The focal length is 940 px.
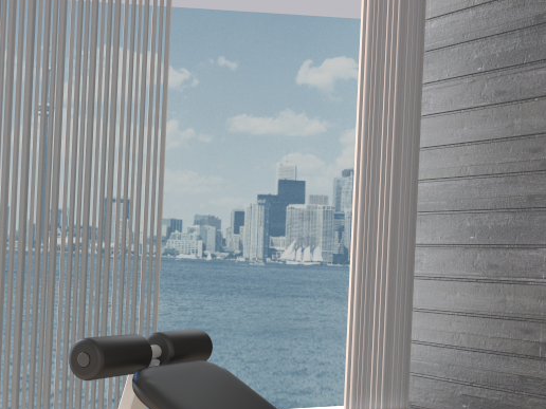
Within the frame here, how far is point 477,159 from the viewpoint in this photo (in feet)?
11.3

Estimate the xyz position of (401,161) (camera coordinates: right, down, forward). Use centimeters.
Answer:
(58, -19, 425)

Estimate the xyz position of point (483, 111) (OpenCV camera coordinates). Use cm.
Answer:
(76, -34, 343)

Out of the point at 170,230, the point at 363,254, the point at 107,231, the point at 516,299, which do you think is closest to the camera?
the point at 516,299

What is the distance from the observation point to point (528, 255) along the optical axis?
3.19m

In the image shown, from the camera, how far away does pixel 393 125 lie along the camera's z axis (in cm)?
423

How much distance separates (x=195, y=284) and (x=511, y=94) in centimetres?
2967

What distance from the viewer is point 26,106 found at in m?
3.31

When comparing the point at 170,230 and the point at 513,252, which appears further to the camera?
the point at 170,230

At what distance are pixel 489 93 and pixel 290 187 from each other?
97.2 feet

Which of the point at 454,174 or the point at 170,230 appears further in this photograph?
the point at 170,230

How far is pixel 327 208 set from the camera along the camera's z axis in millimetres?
33069

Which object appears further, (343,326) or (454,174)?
(343,326)

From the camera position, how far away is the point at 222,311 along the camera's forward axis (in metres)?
32.6

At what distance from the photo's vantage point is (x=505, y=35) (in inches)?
133

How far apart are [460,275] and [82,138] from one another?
4.82 feet

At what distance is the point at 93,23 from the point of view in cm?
346

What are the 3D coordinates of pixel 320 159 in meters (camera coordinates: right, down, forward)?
(1.66, -1.59, 33.17)

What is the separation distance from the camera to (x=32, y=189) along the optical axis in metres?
3.31

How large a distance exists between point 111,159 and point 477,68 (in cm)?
138

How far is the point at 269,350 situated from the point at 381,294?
28.8 m

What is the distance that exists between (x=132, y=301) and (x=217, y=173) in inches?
1161

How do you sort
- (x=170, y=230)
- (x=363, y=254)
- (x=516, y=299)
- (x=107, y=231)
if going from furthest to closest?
(x=170, y=230) > (x=363, y=254) > (x=107, y=231) > (x=516, y=299)
